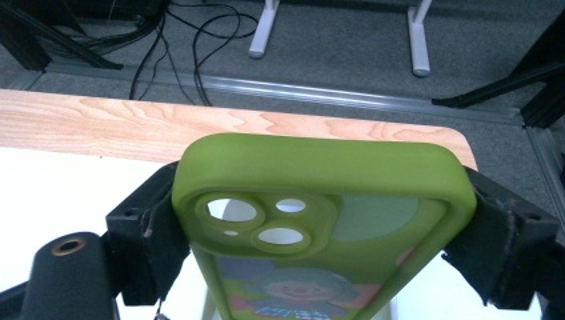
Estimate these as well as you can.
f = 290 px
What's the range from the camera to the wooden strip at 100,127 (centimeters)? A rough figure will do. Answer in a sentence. The camera is separated from the wooden strip at 100,127 by 35 centimeters.
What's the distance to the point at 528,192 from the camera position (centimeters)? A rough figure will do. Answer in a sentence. In this image, the depth of the point at 528,192 is roughly 100 centimeters.
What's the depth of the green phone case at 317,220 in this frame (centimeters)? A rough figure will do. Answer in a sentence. The estimated depth of the green phone case at 317,220 from the camera is 7 centimeters.
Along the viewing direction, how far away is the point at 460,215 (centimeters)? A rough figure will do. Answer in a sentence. The camera is separated from the point at 460,215 by 7 centimeters.
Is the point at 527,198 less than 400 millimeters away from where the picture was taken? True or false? False.
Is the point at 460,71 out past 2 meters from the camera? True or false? False.
